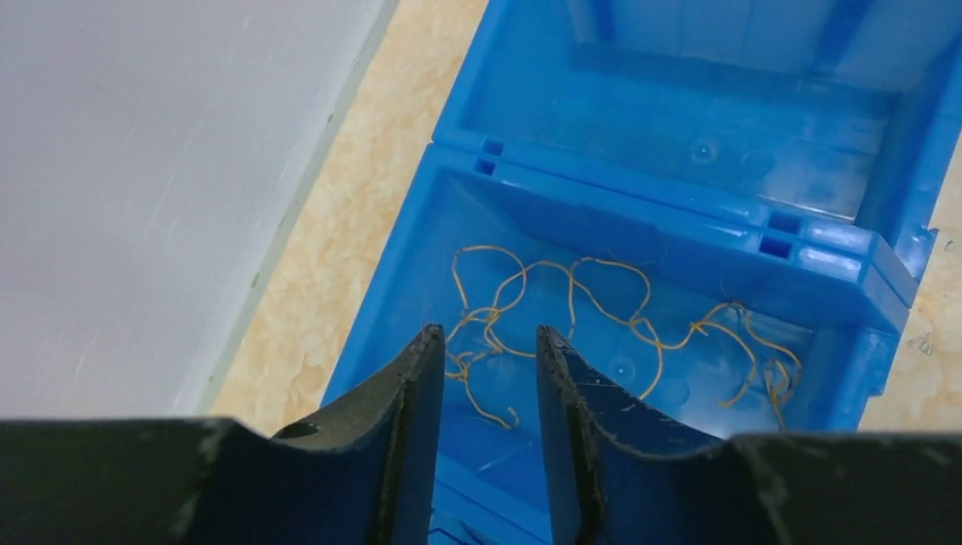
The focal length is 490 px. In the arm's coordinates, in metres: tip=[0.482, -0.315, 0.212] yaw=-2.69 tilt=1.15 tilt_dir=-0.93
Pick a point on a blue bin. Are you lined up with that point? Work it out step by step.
Blue bin: at (759, 112)
Going straight down, the gripper lands at: (600, 367)
Error right in the picture ≈ 0.110 m
Error up in the picture ≈ 0.158 m
Picture right, in the arm's axes = (cos(yaw), sin(yaw)) = (cos(-2.69), sin(-2.69)) = (-0.900, -0.436)
Picture up, in the arm's axes = (-sin(yaw), cos(yaw)) = (0.436, -0.900)
Move = error right · picture right + error up · picture up = 0.110 · (-0.900, -0.436) + 0.158 · (0.436, -0.900) = (-0.030, -0.190) m
New position = tip + move = (0.482, -0.315) + (-0.030, -0.190) = (0.452, -0.505) m
Length of the move = √((-0.030)² + (-0.190)²) = 0.192 m
Lined up (within 0.02 m)? 0.192 ≥ 0.02, so no
